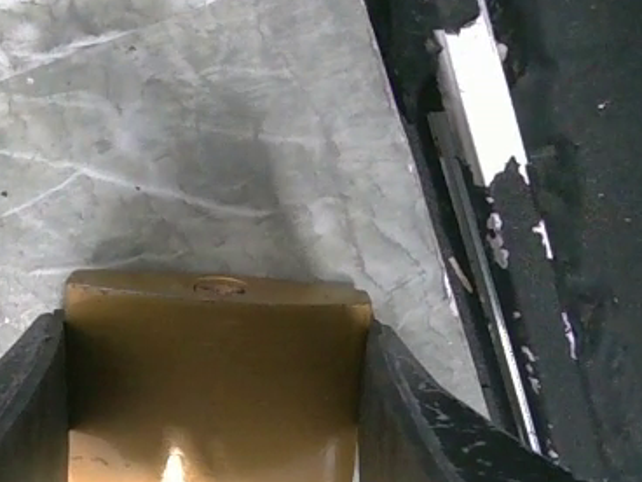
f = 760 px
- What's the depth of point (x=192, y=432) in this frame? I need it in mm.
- 139 mm
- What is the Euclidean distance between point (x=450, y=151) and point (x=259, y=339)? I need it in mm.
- 51 mm
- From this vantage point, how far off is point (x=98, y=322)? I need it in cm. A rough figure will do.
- 13 cm
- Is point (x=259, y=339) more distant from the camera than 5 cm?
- yes
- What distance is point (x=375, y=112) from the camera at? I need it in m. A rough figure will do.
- 0.14 m
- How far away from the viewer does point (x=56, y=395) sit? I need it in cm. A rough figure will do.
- 12 cm
